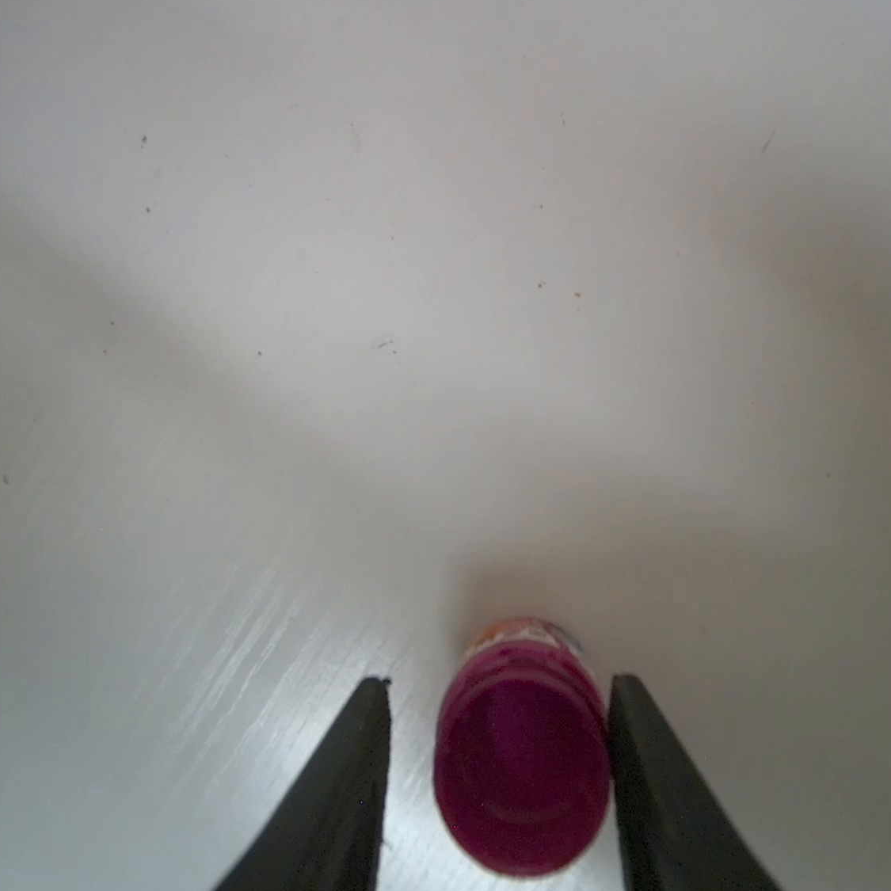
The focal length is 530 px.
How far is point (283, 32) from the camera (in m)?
0.141
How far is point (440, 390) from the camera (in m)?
0.127
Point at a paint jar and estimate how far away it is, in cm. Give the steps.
Pixel: (533, 674)
Opposite edges: (436, 746), (607, 746)
Size in pixels = 607 - 436 = 171 px
Real size ≈ 2.9 cm
Depth = focal length · real size / size in pixels = 530 · 2.9 / 171 = 9.0 cm
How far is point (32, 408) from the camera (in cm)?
12.9
